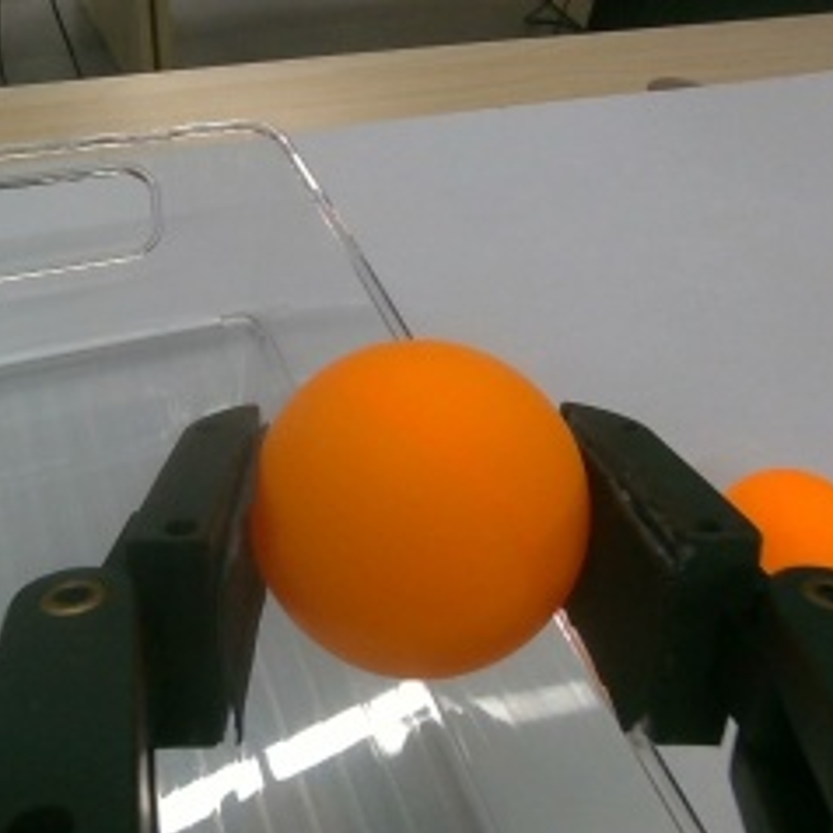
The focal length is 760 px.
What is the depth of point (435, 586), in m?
0.070
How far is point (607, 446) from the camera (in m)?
0.080
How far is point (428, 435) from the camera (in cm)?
7.1
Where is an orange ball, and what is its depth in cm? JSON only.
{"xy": [421, 498], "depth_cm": 7.0}
